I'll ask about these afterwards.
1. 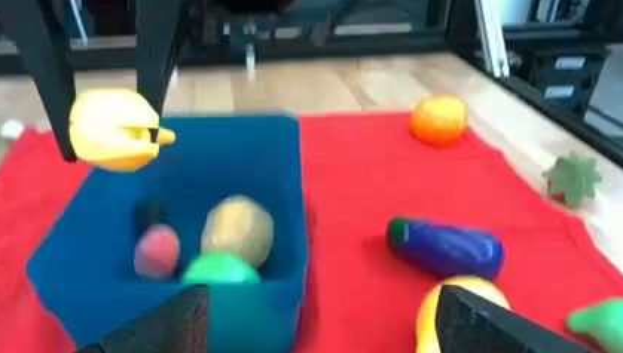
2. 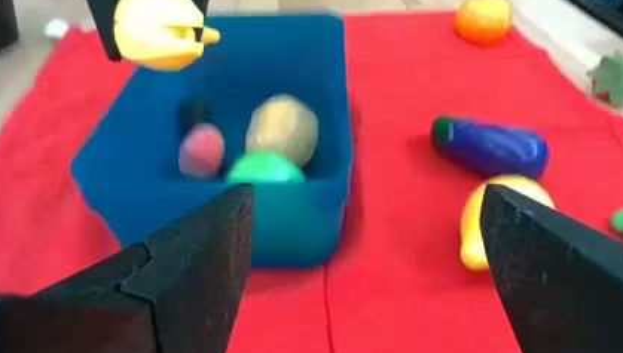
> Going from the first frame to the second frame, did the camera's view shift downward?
Yes.
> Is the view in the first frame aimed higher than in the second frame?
Yes.
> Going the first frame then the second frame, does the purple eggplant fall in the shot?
No.
